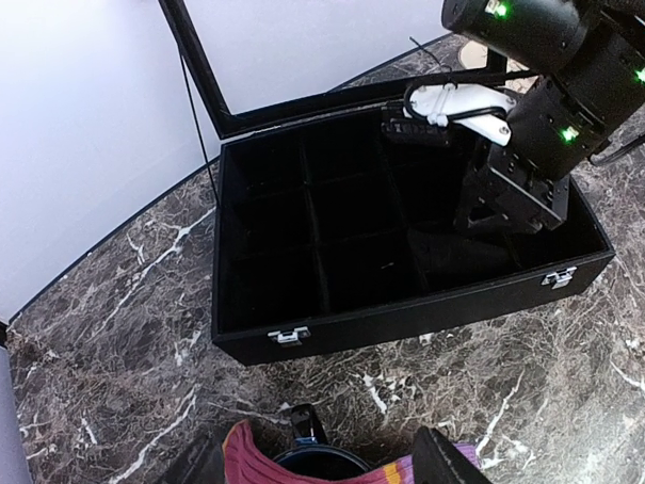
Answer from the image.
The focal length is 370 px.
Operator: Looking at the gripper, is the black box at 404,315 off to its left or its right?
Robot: right
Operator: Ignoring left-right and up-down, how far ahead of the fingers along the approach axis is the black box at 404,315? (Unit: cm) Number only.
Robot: 17.0
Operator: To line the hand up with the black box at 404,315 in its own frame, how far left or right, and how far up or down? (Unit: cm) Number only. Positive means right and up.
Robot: (7.0, -6.7)
